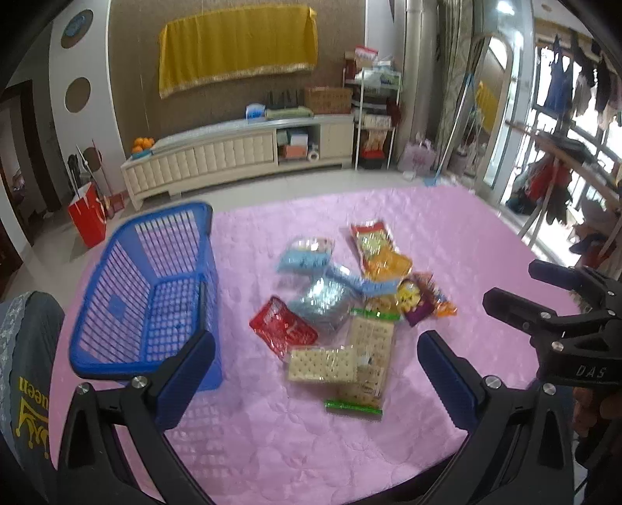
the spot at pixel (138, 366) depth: 14.1 centimetres
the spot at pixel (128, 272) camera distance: 30.5 centimetres
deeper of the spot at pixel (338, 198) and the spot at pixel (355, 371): the spot at pixel (338, 198)
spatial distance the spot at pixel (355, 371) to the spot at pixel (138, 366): 22.2 centimetres
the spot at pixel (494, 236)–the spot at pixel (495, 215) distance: 13.9 centimetres
